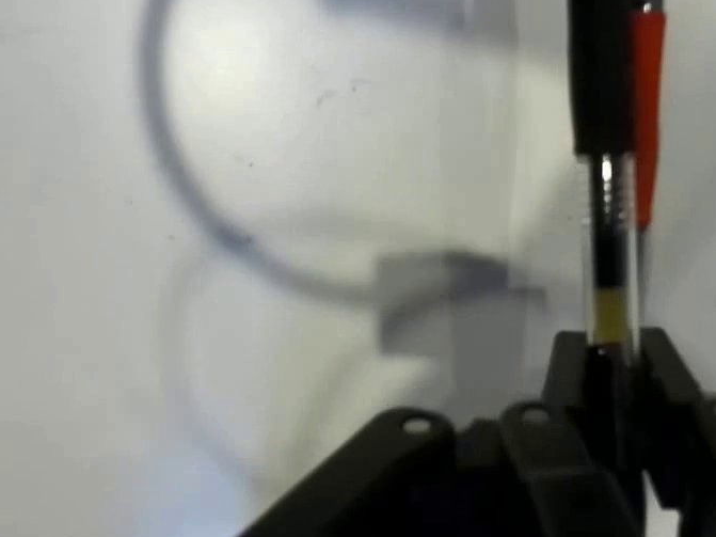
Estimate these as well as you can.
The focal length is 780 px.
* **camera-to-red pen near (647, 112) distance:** 14 cm
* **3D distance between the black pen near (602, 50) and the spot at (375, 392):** 11 cm
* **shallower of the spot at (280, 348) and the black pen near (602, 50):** The black pen near (602, 50)
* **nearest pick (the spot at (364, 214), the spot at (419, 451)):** The spot at (419, 451)
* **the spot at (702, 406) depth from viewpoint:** 12 cm
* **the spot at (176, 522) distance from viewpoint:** 23 cm
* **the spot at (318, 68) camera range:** 19 cm
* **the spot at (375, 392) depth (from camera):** 21 cm
